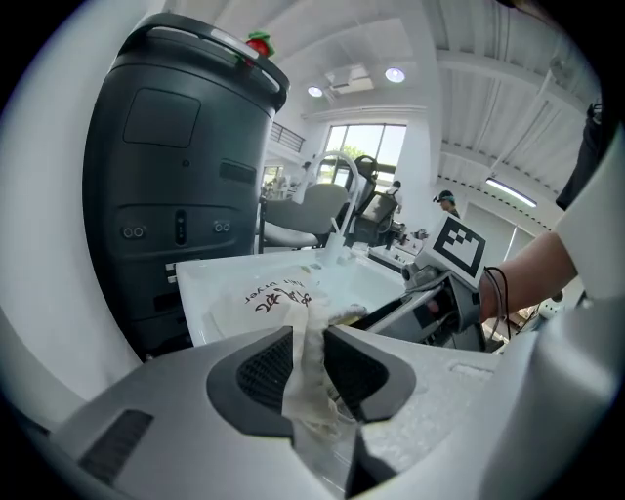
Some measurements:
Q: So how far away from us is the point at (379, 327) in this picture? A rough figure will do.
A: approximately 12 centimeters
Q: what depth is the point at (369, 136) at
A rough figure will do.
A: approximately 466 centimeters
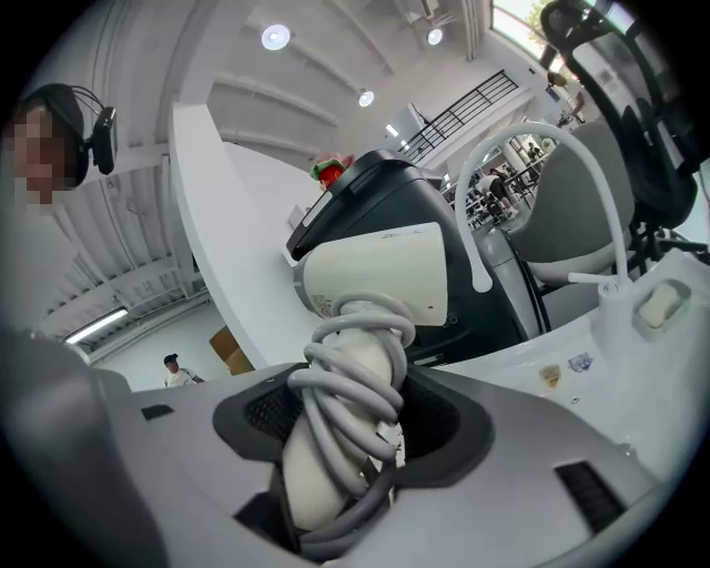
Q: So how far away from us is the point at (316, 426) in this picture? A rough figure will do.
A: approximately 6 centimeters
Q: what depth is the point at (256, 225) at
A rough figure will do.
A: approximately 53 centimeters
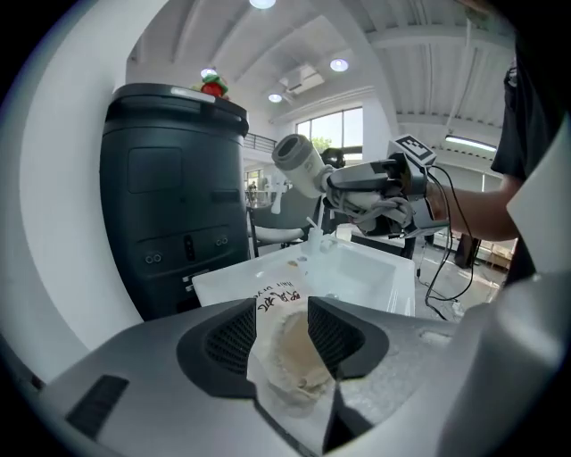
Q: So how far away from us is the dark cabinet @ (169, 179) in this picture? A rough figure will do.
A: approximately 30 centimeters
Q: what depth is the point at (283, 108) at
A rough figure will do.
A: approximately 553 centimeters
